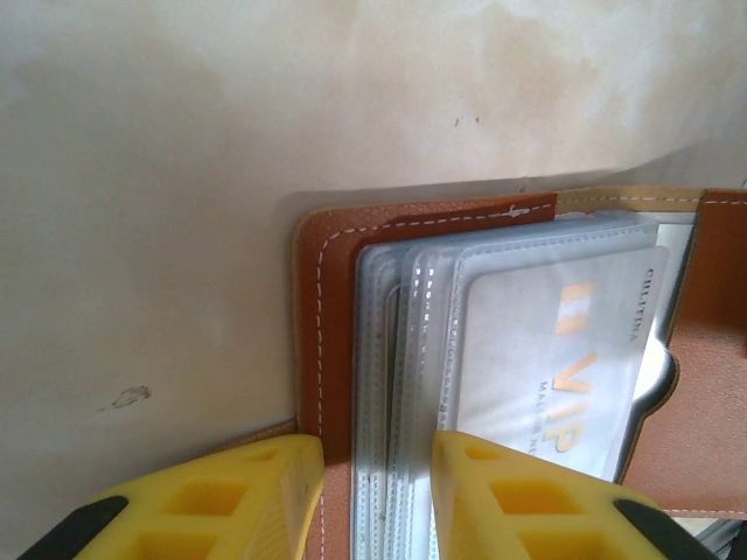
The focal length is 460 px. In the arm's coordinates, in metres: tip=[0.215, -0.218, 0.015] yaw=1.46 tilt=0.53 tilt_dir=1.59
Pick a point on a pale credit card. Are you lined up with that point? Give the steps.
Pale credit card: pixel (549, 350)
Where the gripper would land: (369, 451)
Error right in the picture ≈ 0.037 m
Error up in the picture ≈ 0.018 m
Picture right, in the arm's axes = (cos(yaw), sin(yaw)) = (cos(1.46), sin(1.46)) = (0.111, 0.994)
Picture up, in the arm's axes = (-sin(yaw), cos(yaw)) = (-0.994, 0.111)
Move = error right × picture right + error up × picture up = 0.037 × (0.111, 0.994) + 0.018 × (-0.994, 0.111) = (-0.014, 0.039) m
New position = tip + move = (0.215, -0.218) + (-0.014, 0.039) = (0.201, -0.179) m
Length of the move = √((-0.014)² + 0.039²) = 0.041 m
Lined up (within 0.02 m)? 0.041 ≥ 0.02, so no
